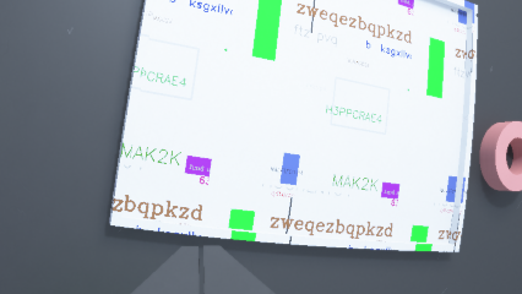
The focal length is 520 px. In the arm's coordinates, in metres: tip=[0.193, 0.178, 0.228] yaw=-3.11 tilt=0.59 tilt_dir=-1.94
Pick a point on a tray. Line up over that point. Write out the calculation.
Tray: pixel (294, 98)
Spot straight below the gripper: (111, 188)
Gap right in the picture ≈ 0.123 m
Gap up in the picture ≈ 0.057 m
Picture right, in the arm's axes = (cos(yaw), sin(yaw)) = (cos(-3.11), sin(-3.11)) = (-1.000, -0.032)
Picture up, in the arm's axes = (-sin(yaw), cos(yaw)) = (0.032, -1.000)
Move = gap right · picture right + gap up · picture up = 0.123 · (-1.000, -0.032) + 0.057 · (0.032, -1.000) = (-0.121, -0.061) m
Target = tip + move = (0.193, 0.178) + (-0.121, -0.061) = (0.072, 0.117) m
Length of the move = √((-0.121)² + (-0.061)²) = 0.136 m
Lined up before the move (within 0.02 m)? 0.136 ≥ 0.02, so no
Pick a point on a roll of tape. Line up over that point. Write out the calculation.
Roll of tape: pixel (496, 156)
Spot straight below the gripper: (111, 188)
Gap right in the picture ≈ 0.302 m
Gap up in the picture ≈ 0.010 m
Picture right, in the arm's axes = (cos(yaw), sin(yaw)) = (cos(-3.11), sin(-3.11)) = (-1.000, -0.032)
Picture up, in the arm's axes = (-sin(yaw), cos(yaw)) = (0.032, -1.000)
Move = gap right · picture right + gap up · picture up = 0.302 · (-1.000, -0.032) + 0.010 · (0.032, -1.000) = (-0.302, -0.020) m
Target = tip + move = (0.193, 0.178) + (-0.302, -0.020) = (-0.109, 0.158) m
Length of the move = √((-0.302)² + (-0.020)²) = 0.303 m
Lined up before the move (within 0.02 m)? 0.303 ≥ 0.02, so no
